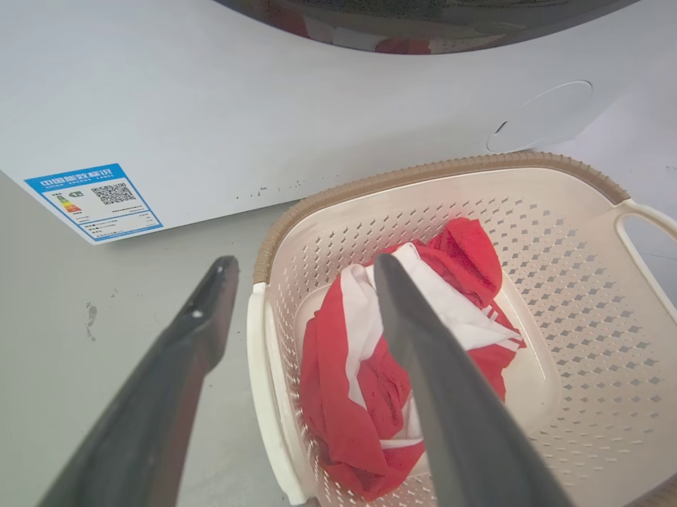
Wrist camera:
**Question:** Could you estimate how far the spot at 178,89 is from the camera?
**Answer:** About 9.1 inches from the camera.

**Question:** At what distance from the camera does the spot at 406,144 appear?
**Answer:** Roughly 14.4 inches from the viewpoint.

**Question:** distance from the spot at 178,89 to the spot at 190,260?
**Answer:** Close to 8.5 inches.

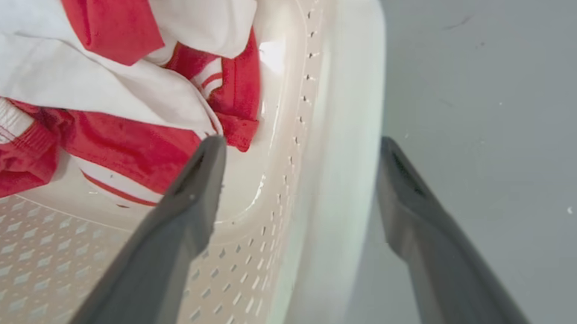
**Question:** Could you estimate how far the spot at 529,202 is from the camera?
**Answer:** About 9.2 inches from the camera.

**Question:** At what distance from the camera does the spot at 470,205 appear?
**Answer:** Roughly 9.4 inches from the viewpoint.

**Question:** distance from the spot at 529,202 to the spot at 1,143?
**Answer:** Close to 12.7 inches.

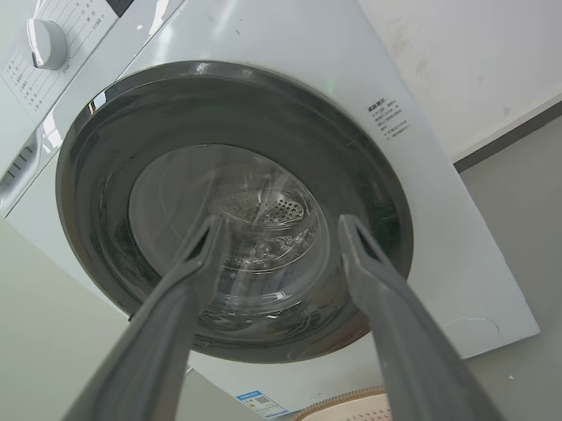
**Question:** Could you estimate how far the spot at 376,225 is from the camera?
**Answer:** About 13.9 inches from the camera.

**Question:** At what distance from the camera does the spot at 410,56 appear?
**Answer:** Roughly 31.5 inches from the viewpoint.

**Question:** distance from the spot at 429,161 to the spot at 309,296?
**Answer:** Close to 10.7 inches.

